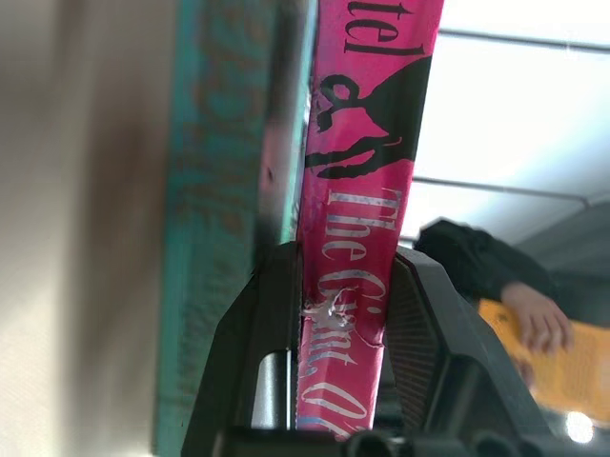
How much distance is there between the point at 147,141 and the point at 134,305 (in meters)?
0.048

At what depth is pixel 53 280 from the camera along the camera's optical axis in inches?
3.26

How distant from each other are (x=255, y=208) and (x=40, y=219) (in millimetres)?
50

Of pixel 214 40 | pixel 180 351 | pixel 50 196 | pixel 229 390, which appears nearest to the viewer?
pixel 229 390

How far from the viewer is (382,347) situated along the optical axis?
94mm

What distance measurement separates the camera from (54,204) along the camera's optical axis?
8.1cm

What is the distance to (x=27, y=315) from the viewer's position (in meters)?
0.077

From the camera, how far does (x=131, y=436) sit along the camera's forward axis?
0.393 feet

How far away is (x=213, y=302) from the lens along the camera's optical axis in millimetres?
116

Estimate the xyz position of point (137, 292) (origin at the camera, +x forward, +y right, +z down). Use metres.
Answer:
(0.110, -0.049, 0.019)

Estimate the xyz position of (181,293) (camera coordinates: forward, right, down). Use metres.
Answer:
(0.119, -0.039, 0.020)

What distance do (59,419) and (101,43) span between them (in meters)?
0.091

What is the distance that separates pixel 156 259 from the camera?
0.116 metres

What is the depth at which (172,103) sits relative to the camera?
106mm

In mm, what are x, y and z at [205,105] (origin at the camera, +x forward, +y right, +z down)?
(104, -27, -34)

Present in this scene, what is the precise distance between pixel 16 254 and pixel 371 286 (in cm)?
7.4

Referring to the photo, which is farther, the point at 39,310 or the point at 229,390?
the point at 39,310

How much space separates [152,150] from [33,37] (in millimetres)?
38

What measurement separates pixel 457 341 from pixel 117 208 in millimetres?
86

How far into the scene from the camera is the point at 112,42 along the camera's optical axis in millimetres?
90

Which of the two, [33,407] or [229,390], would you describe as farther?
[33,407]

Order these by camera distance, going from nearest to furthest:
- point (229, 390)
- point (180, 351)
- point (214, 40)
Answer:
point (229, 390) < point (214, 40) < point (180, 351)

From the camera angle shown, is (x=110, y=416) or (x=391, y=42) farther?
(x=110, y=416)
